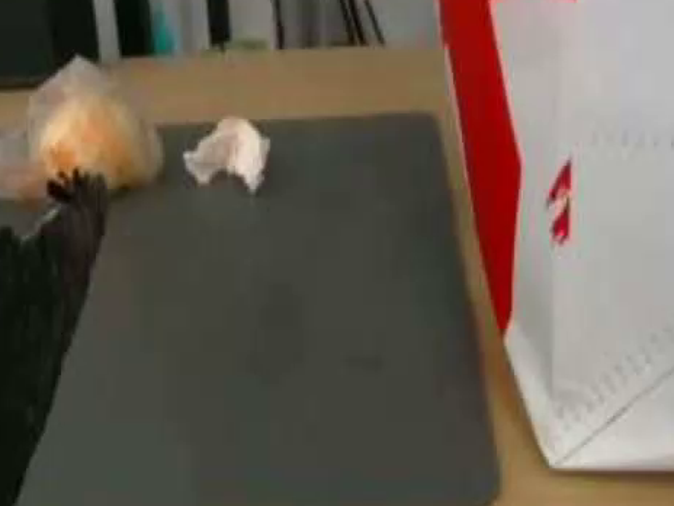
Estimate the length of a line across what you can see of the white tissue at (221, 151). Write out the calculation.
Actual span ~ 5.2 cm
Edge pixels: (195, 147), (266, 158)
Apparent span = sqrt((266 - 195)**2 + (158 - 147)**2) = 72 px
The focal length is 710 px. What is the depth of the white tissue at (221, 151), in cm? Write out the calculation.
Distance = focal length * actual span / apparent span = 710 * 5.2 / 72 = 51.3 cm
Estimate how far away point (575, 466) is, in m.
0.264
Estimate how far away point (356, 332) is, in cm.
35.8
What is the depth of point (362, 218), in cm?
45.6
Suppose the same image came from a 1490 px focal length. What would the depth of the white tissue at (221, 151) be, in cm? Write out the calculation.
Distance = focal length * actual span / apparent span = 1490 * 5.2 / 72 = 107.6 cm
